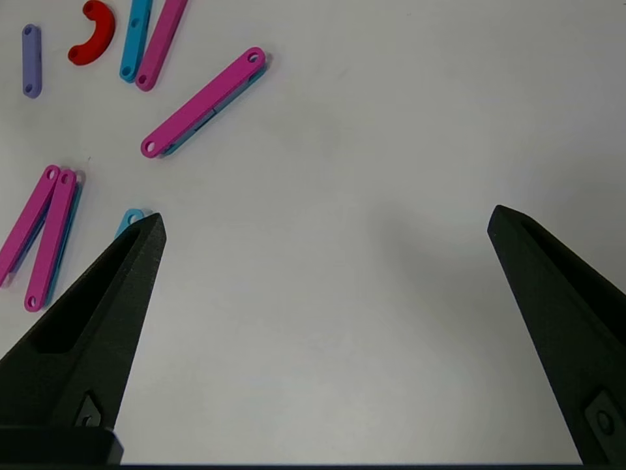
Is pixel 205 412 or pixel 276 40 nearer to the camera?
pixel 205 412

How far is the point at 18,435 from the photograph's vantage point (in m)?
0.062

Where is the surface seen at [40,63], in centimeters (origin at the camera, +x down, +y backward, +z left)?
(-17.9, -43.1, 28.6)

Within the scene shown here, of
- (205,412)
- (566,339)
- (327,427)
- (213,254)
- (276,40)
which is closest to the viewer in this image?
(566,339)

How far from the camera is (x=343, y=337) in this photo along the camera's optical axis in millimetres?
285

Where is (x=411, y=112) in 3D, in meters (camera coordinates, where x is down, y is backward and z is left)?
(-0.087, -0.307, -0.070)

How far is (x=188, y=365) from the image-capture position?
1.025 feet

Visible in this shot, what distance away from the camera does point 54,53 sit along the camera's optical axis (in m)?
0.432

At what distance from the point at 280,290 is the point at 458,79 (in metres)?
0.194

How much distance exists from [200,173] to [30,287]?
183 mm

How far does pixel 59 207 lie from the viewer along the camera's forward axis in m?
0.368

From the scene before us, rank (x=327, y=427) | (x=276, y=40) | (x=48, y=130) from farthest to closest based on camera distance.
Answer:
(x=48, y=130) > (x=276, y=40) > (x=327, y=427)

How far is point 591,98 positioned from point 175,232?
30.7 centimetres

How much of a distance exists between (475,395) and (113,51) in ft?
1.405

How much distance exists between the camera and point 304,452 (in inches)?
10.85

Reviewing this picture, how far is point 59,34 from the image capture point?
17.17 inches

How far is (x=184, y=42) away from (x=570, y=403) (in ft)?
1.305

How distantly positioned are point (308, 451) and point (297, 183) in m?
0.186

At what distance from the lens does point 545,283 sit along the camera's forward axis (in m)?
0.101

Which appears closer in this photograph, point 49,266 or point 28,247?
point 49,266

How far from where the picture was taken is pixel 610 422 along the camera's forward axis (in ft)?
0.254

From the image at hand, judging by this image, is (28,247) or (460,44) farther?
(28,247)

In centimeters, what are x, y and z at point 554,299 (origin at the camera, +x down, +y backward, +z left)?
(1.5, -9.7, -5.4)
